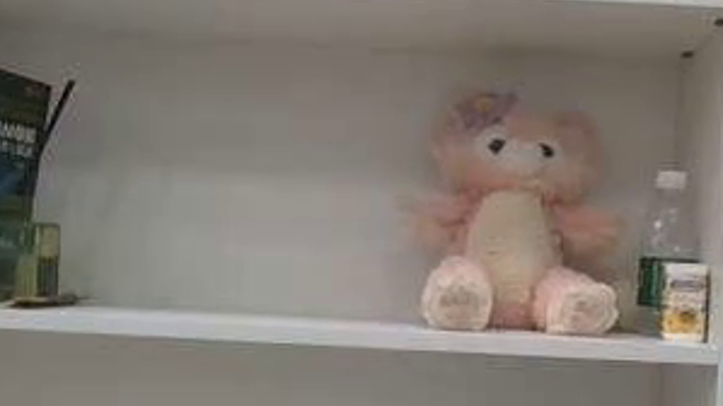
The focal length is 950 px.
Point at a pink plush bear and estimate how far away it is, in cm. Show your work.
Location: (516, 233)
Endpoints: (417, 215), (605, 215)
Span in pixels = 605 − 417 = 188 px
Physical span ≈ 20.9 cm
Depth = focal length × physical span ÷ span in pixels = 950 × 20.9 ÷ 188 = 105.6 cm
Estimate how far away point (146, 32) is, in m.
1.120
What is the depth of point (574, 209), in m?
1.071
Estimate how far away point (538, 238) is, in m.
1.039
